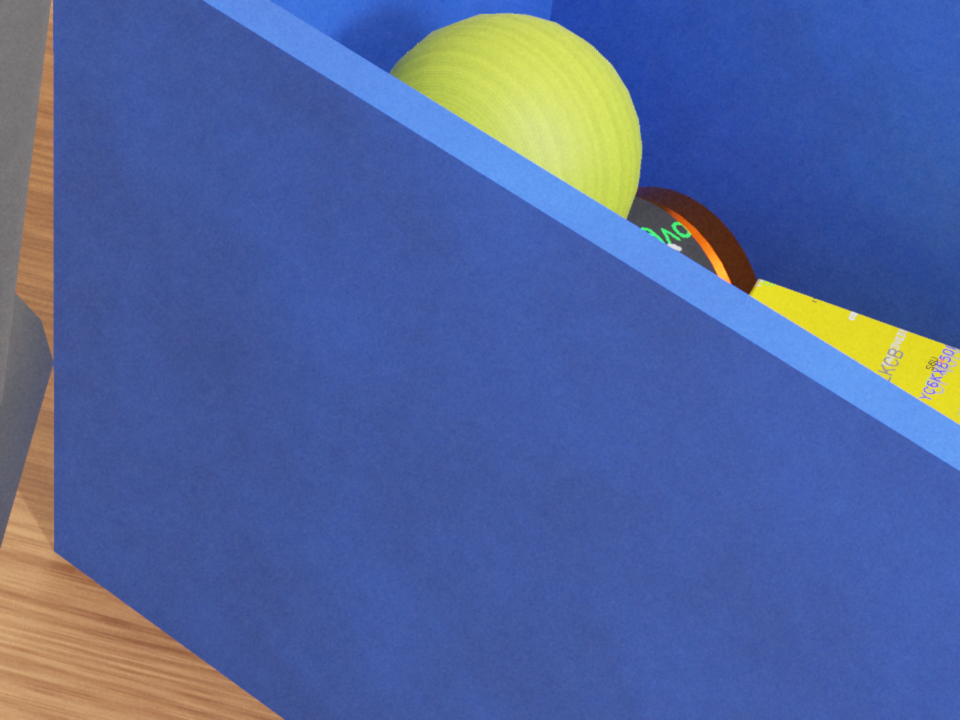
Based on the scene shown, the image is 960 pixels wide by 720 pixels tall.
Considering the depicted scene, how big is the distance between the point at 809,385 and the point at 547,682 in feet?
0.480

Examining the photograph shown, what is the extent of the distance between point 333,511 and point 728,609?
125 millimetres

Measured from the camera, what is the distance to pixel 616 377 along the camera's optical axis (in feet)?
2.453

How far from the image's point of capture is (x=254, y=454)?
2.814 feet

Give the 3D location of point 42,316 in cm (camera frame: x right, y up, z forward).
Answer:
(-12.8, 1.3, 101.4)

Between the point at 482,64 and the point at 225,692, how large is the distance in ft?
0.608

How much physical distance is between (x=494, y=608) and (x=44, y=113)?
32.1cm

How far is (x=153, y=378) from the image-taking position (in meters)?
0.871

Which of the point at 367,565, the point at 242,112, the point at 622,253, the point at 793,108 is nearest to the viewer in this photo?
the point at 622,253

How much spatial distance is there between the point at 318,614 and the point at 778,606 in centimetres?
16.4

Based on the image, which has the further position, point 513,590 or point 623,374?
point 513,590

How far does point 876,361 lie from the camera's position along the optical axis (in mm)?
917

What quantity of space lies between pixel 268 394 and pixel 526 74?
4.02 inches

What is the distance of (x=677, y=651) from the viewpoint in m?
0.784

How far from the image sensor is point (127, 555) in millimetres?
924

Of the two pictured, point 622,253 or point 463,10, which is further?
point 463,10

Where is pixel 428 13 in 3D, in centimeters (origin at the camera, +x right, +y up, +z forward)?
(-1.4, 9.4, 93.7)

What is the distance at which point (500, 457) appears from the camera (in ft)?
2.594

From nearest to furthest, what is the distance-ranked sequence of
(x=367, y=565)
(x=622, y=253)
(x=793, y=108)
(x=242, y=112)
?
1. (x=622, y=253)
2. (x=242, y=112)
3. (x=367, y=565)
4. (x=793, y=108)

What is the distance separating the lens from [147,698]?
915 mm

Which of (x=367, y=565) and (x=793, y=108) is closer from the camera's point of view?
(x=367, y=565)

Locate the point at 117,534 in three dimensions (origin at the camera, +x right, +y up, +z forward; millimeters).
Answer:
(-96, -46, 922)

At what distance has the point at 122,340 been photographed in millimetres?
871
